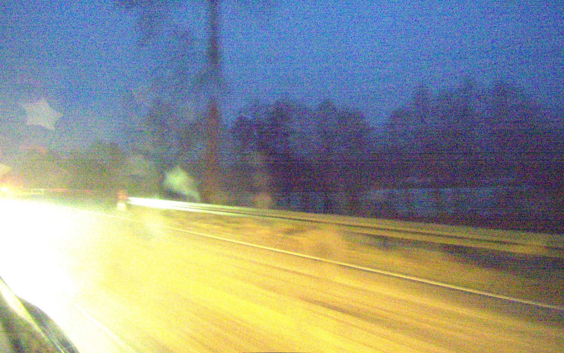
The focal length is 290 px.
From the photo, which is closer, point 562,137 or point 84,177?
point 562,137

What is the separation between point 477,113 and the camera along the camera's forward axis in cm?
3879

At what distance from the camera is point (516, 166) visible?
3446 centimetres

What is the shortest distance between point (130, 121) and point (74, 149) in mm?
31912

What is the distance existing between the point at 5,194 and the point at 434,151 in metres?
46.4

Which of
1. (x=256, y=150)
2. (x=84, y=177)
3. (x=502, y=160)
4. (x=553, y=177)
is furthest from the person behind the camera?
(x=84, y=177)

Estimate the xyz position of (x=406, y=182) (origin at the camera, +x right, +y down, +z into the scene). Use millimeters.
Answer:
(19092, 1000, 43318)

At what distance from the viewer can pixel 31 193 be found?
44.2 meters

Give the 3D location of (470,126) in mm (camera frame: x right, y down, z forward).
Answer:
(23269, -5730, 35401)

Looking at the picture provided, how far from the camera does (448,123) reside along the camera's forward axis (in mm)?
37609

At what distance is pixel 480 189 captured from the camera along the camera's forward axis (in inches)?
1325

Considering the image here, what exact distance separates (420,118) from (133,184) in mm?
53827

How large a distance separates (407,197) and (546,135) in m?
17.2

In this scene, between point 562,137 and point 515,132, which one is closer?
point 562,137

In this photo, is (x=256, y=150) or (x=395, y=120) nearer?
(x=395, y=120)

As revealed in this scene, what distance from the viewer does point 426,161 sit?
41.0 meters

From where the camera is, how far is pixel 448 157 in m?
37.7

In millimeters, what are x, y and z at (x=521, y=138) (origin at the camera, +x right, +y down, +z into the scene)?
(27000, -3952, 32442)

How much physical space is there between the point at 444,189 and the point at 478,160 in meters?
8.78

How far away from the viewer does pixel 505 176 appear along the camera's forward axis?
35.9 metres

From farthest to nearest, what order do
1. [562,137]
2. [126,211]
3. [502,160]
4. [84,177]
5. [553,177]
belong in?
[84,177] → [502,160] → [562,137] → [553,177] → [126,211]

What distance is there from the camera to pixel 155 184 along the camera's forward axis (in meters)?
51.9

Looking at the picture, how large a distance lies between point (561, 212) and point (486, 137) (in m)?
13.1
